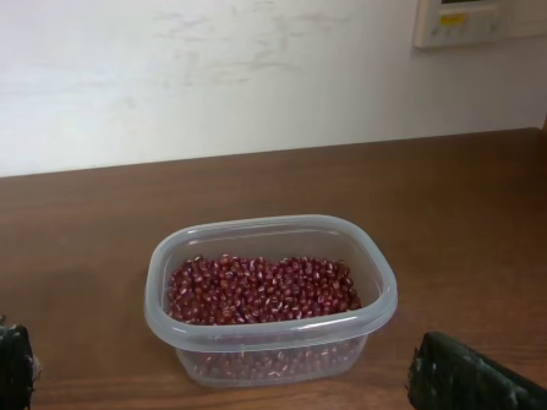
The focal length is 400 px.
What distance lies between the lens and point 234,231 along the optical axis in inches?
12.43

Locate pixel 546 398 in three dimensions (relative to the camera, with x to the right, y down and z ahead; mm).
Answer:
(42, 30, 67)

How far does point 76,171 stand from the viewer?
58.6 centimetres

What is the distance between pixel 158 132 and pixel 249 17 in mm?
210

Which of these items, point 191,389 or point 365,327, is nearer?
point 365,327

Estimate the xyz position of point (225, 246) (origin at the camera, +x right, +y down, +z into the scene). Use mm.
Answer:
(-39, 33, 317)

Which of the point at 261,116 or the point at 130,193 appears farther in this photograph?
the point at 261,116

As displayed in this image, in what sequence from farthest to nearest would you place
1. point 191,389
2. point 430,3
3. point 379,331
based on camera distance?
point 430,3 → point 379,331 → point 191,389

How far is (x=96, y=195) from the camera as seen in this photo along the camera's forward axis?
0.52 meters

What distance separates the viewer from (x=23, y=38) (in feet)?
1.62

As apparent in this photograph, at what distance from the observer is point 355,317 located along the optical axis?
0.23 meters

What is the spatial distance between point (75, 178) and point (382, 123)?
0.49 m

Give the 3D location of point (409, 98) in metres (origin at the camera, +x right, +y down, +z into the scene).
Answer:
(0.208, -0.165, 0.641)

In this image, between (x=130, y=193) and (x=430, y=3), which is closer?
(x=130, y=193)

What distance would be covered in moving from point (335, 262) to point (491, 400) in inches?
9.62

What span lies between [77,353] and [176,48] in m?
0.41

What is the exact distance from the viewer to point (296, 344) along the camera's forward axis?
0.23 m

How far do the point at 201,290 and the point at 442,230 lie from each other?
0.933 feet

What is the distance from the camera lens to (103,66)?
0.53m

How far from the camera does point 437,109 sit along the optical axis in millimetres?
660

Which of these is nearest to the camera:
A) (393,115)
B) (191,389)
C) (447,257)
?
(191,389)

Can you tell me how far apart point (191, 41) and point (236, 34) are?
6.3 cm

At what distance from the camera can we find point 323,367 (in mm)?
268
